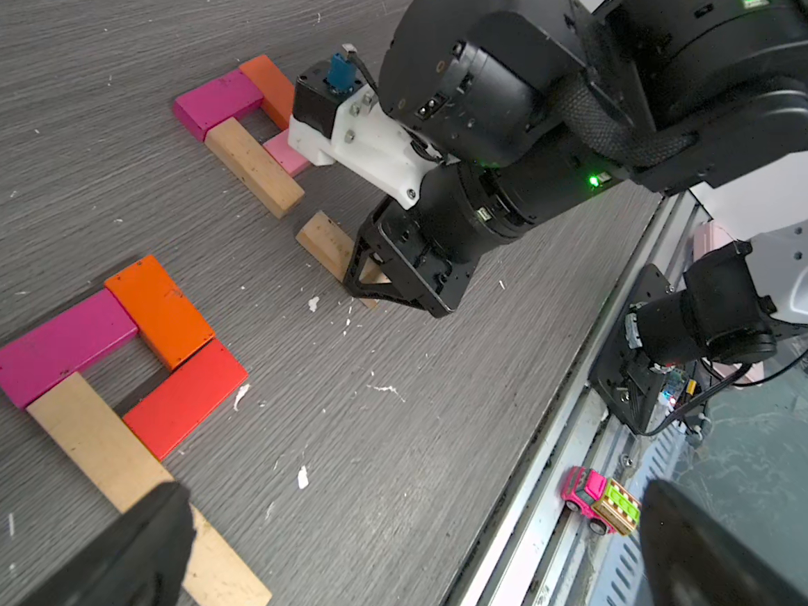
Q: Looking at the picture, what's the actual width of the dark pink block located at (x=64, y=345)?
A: ~2.9 cm
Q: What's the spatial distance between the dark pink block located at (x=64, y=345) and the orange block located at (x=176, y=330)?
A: ~5.3 cm
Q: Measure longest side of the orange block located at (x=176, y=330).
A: ~6.0 cm
